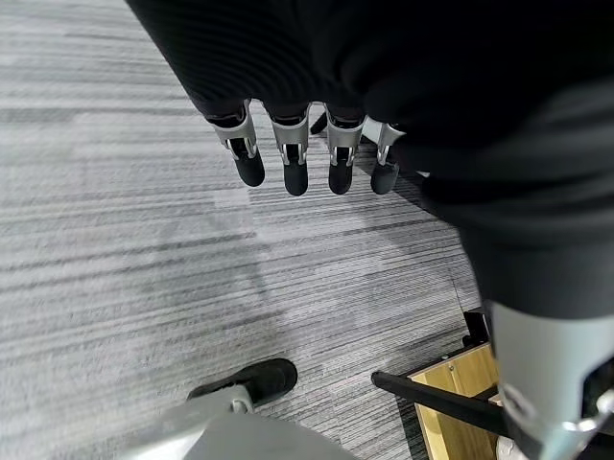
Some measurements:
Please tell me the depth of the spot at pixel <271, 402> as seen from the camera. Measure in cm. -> 52.3
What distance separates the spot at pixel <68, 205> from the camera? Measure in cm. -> 49.0
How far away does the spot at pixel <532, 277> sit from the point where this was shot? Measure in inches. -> 2.3
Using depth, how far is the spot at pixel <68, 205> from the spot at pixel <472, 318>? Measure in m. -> 0.821
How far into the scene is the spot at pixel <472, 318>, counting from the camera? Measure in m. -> 0.688
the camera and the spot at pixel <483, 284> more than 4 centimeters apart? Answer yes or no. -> Yes
